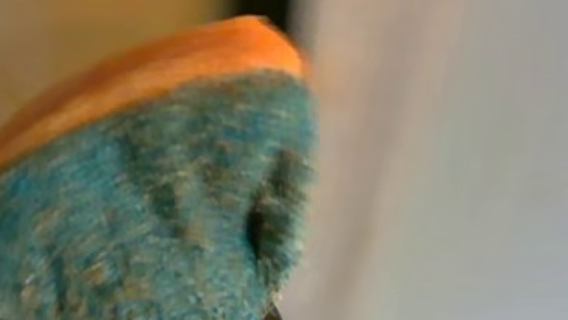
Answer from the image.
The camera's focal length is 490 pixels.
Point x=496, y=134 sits 45 centimetres from the camera.
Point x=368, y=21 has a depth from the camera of 33 centimetres.
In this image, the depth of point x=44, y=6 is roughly 15 centimetres.
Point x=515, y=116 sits 43 centimetres from the camera.
